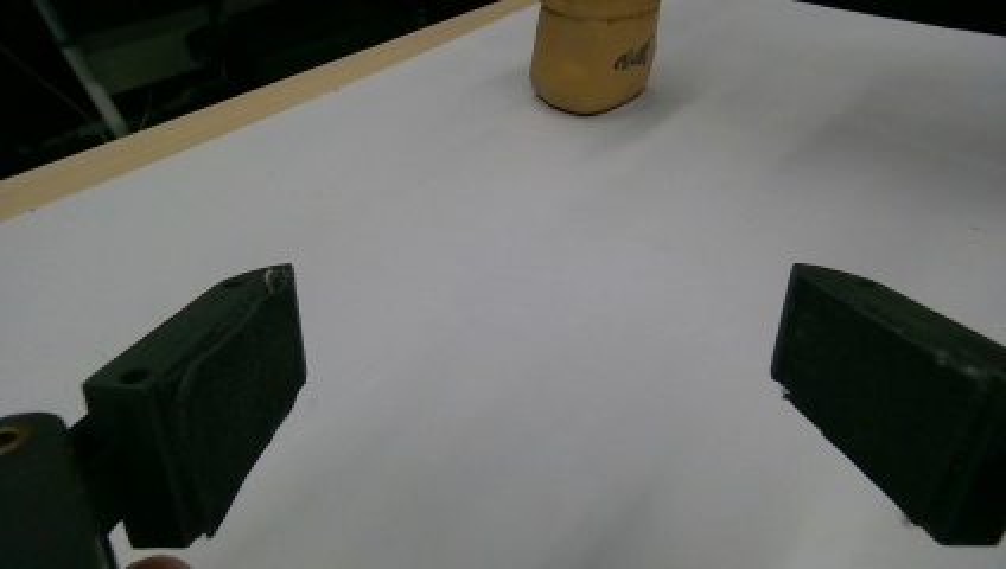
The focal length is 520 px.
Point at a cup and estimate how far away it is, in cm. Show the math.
Location: (594, 53)
Edge pixels: (532, 58), (653, 58)
Span in pixels = 653 - 532 = 121 px
Actual span: about 7.9 cm
Depth = focal length * actual span / span in pixels = 520 * 7.9 / 121 = 34.0 cm
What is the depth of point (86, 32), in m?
1.207
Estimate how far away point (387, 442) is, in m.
0.180
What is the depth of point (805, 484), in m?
0.164
